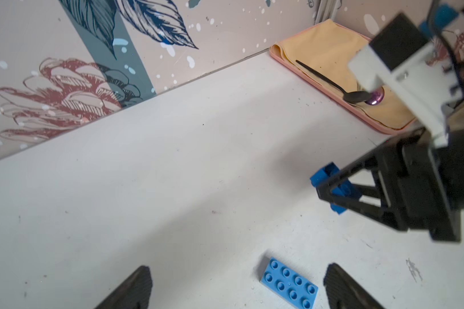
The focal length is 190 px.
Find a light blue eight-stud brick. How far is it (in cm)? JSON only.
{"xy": [289, 285], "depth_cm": 23.2}
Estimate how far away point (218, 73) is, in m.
0.496
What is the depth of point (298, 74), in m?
0.477
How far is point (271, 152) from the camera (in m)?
0.359
